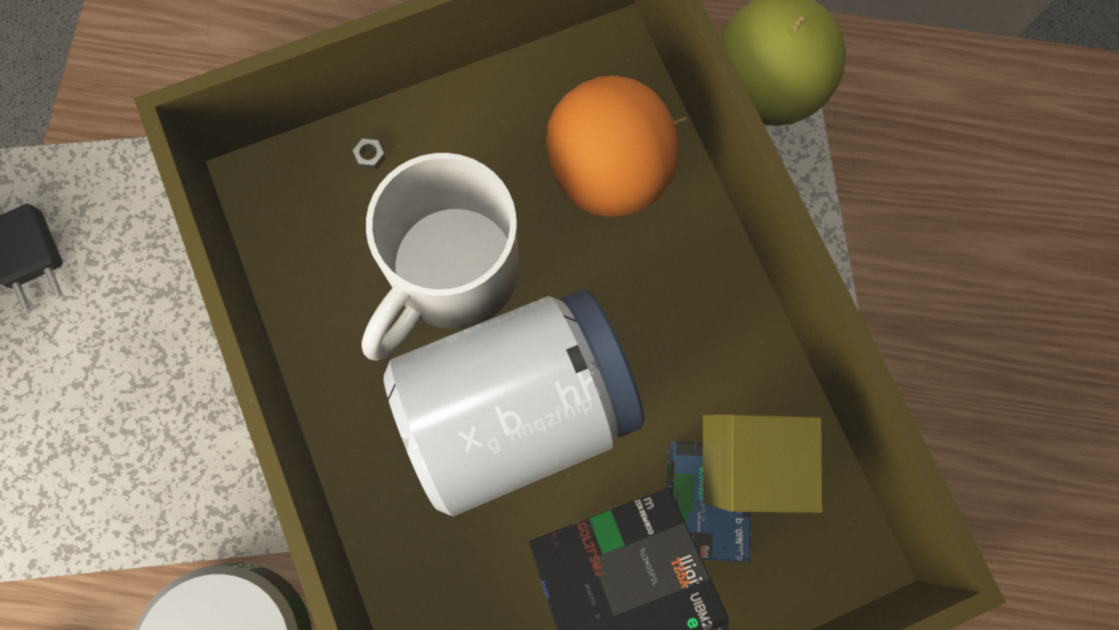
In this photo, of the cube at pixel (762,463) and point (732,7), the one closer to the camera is the cube at pixel (762,463).
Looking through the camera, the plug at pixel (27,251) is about 50 centimeters away.
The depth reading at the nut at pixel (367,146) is 52 centimeters.
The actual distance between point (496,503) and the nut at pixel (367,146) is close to 22 centimeters.
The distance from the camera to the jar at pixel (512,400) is 41 centimeters.
